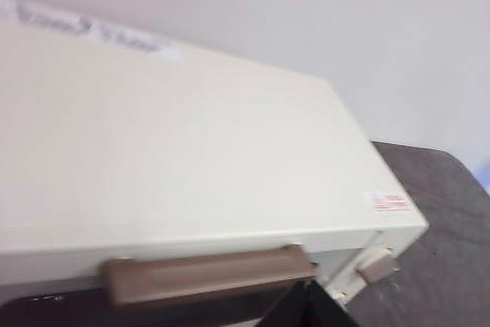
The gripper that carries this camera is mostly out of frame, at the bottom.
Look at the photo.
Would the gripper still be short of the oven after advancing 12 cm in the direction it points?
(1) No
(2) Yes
2
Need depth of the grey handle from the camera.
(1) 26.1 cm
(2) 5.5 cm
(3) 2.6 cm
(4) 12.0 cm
1
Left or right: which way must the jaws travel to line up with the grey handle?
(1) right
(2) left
2
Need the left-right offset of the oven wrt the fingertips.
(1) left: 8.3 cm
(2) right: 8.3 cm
1
